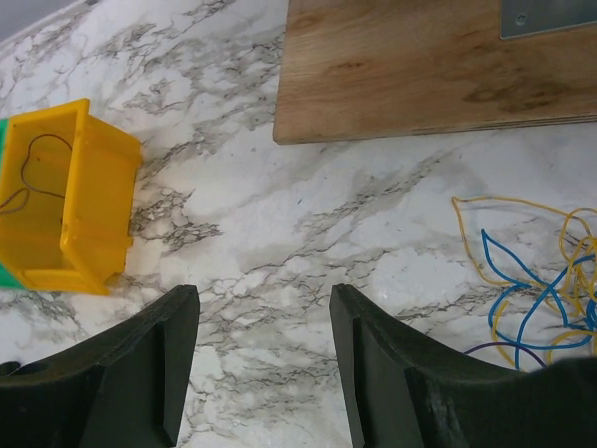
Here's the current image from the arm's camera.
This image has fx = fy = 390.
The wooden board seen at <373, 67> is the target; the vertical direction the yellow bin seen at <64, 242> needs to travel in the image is up.
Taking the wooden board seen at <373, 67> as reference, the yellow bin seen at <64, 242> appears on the left side in the photo.
